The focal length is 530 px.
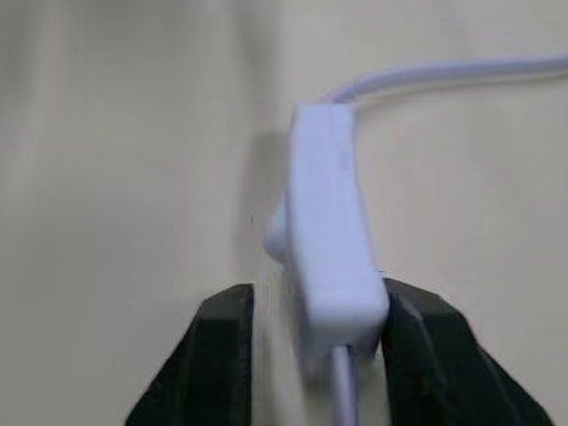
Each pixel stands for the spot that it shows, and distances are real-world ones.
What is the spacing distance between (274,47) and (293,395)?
11.4 cm

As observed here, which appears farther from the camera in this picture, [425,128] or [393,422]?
[425,128]

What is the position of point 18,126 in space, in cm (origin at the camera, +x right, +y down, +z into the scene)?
(-7.5, -2.4, 14.7)

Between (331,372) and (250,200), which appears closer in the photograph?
(331,372)

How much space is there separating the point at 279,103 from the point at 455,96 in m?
0.053

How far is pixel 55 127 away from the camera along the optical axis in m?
0.148

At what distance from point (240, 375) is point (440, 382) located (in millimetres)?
25

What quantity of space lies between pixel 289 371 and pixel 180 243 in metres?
0.042

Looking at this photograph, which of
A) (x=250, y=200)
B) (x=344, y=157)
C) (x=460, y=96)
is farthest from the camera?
(x=460, y=96)

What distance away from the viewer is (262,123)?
0.155 meters

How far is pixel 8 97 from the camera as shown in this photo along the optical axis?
0.503 ft

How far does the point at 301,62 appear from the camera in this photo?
0.171m

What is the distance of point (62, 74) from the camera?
0.161 metres

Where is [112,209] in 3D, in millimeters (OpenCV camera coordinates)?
(-43, -1, 133)

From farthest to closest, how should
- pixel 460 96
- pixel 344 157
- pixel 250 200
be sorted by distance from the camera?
pixel 460 96
pixel 250 200
pixel 344 157

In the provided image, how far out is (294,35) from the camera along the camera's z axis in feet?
0.588

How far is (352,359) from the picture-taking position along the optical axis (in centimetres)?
8.7

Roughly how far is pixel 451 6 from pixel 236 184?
11.0cm

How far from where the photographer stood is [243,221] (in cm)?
13.3

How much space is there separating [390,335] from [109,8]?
0.152 m

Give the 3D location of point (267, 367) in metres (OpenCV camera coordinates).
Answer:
(-0.003, 0.032, 0.108)

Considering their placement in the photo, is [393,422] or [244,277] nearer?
[393,422]

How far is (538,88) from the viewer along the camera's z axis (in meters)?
0.172
